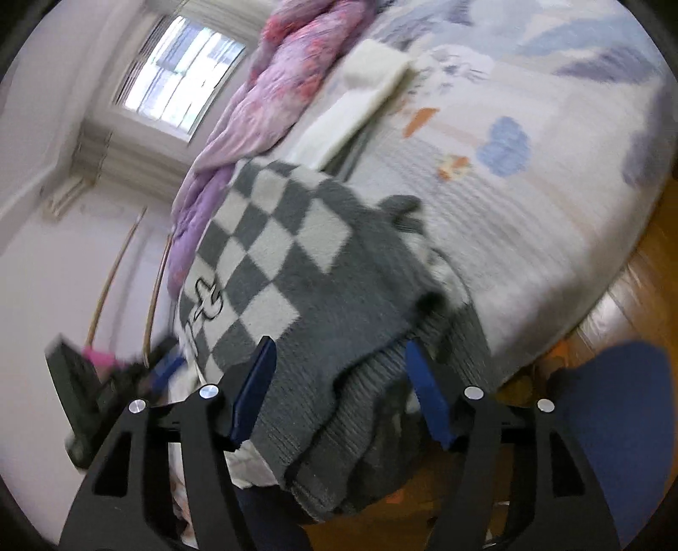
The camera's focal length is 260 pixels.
Depth-wise, which is further back, the spot at pixel (432, 210) or the spot at pixel (408, 141)?
The spot at pixel (408, 141)

What depth would a depth sensor at the camera report for the spot at pixel (128, 332) (mm)?
1639 millimeters

distance from camera to the spot at pixel (185, 268) (mm)?
1070 millimeters

Tell me how far into the scene the spot at pixel (229, 405) sits, measured from the camera. [mm]
73 millimeters

